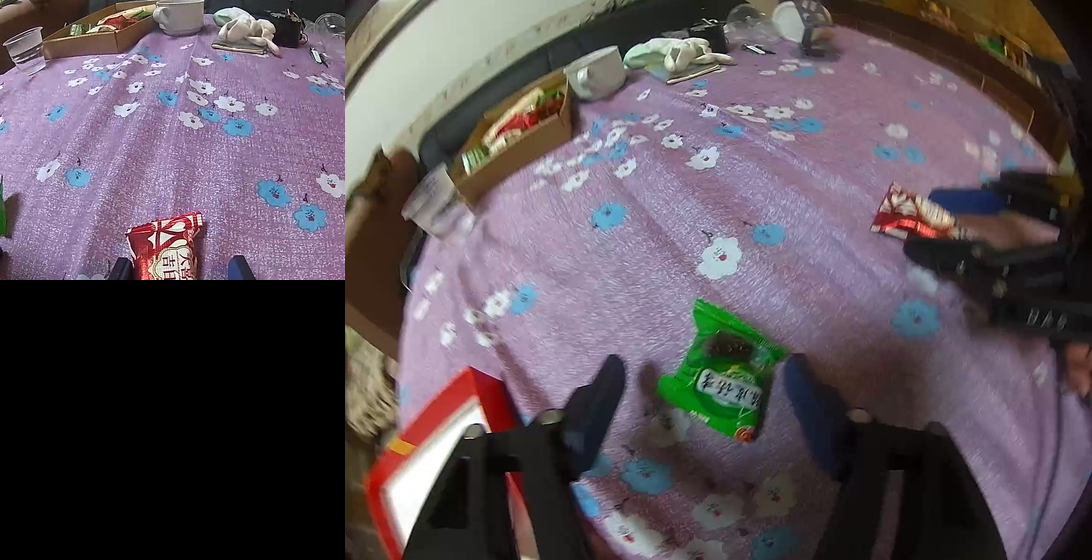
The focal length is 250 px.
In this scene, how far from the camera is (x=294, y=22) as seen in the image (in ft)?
1.159

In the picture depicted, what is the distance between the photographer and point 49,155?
7.65 inches

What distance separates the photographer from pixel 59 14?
1.333 m

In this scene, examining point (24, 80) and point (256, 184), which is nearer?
point (256, 184)

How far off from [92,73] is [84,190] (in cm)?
20.0

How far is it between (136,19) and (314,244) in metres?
0.460

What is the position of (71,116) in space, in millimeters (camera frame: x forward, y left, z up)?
(236, 102, 28)

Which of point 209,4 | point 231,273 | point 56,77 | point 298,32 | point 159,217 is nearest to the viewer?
point 231,273

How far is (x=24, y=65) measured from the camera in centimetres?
37.3

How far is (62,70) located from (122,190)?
28.1 cm

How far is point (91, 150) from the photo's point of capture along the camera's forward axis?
19.2 cm

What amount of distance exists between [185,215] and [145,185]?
0.041 meters

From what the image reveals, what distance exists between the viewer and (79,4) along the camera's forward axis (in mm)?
1453

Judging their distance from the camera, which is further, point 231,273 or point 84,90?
point 84,90

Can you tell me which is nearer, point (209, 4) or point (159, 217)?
point (159, 217)

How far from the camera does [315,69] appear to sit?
0.309 metres

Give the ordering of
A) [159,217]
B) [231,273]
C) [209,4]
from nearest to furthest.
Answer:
[231,273] < [159,217] < [209,4]

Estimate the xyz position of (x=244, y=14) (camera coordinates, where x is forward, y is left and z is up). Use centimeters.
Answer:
(36.3, -11.4, 21.8)

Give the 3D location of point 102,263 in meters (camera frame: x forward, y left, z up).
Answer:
(0.119, 0.040, -0.066)

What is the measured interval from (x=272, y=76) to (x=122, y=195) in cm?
22.9

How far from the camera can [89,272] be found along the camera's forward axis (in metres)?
0.115

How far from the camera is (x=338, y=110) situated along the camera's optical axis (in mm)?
226

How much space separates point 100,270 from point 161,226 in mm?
43
